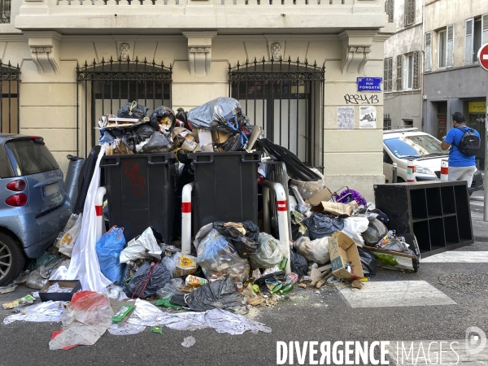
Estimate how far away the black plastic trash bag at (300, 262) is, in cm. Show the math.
Edge pixels: (299, 254), (299, 277)
Physical size ≈ 25.2 cm
Size in pixels = 277 - 254 = 23 px
Focal length ≈ 550 px
Distance from the camera = focal length * physical size / size in pixels = 550 * 25.2 / 23 = 602.6 cm
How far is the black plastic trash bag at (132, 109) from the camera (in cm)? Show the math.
Edge pixels: (117, 111), (146, 113)
Physical size ≈ 35.7 cm
Size in pixels = sqrt((146 - 117)^2 + (113 - 111)^2) = 29 px
Distance from the camera = focal length * physical size / size in pixels = 550 * 35.7 / 29 = 677.1 cm
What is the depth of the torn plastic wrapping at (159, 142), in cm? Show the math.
Edge pixels: (142, 147), (172, 147)
Physical size ≈ 34.8 cm
Size in pixels = 172 - 142 = 30 px
Distance from the camera = focal length * physical size / size in pixels = 550 * 34.8 / 30 = 638.0 cm
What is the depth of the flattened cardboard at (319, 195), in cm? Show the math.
Edge pixels: (310, 205), (330, 190)
Physical size ≈ 34.9 cm
Size in pixels = sqrt((330 - 310)^2 + (205 - 190)^2) = 25 px
Distance from the camera = focal length * physical size / size in pixels = 550 * 34.9 / 25 = 767.8 cm
